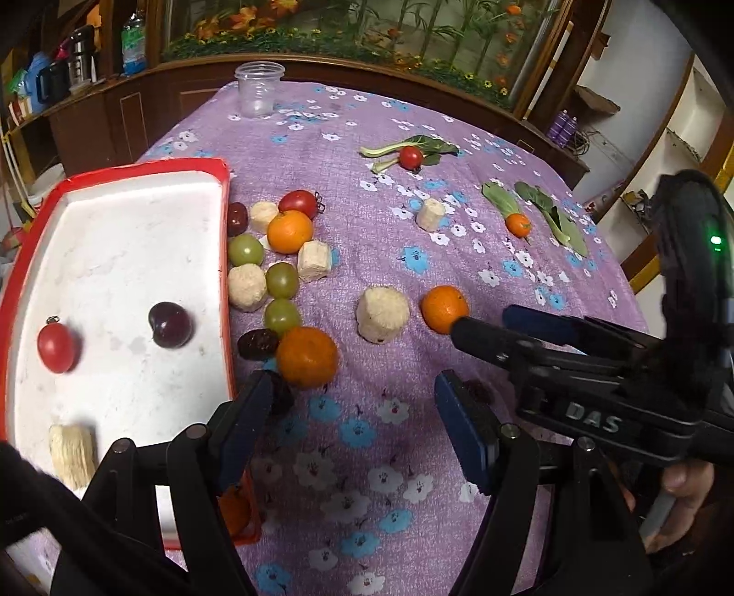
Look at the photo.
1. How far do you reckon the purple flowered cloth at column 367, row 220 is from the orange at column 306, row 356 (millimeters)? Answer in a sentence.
The orange at column 306, row 356 lies at a distance from the purple flowered cloth at column 367, row 220 of about 162 mm.
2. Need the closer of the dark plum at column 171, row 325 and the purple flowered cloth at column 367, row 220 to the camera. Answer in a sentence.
Of the dark plum at column 171, row 325 and the purple flowered cloth at column 367, row 220, the camera is closer to the dark plum.
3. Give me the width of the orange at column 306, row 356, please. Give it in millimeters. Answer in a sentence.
A gripper closing on the orange at column 306, row 356 needs an opening of about 36 mm.
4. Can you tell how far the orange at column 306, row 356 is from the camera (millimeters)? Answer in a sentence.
The camera is separated from the orange at column 306, row 356 by 149 mm.
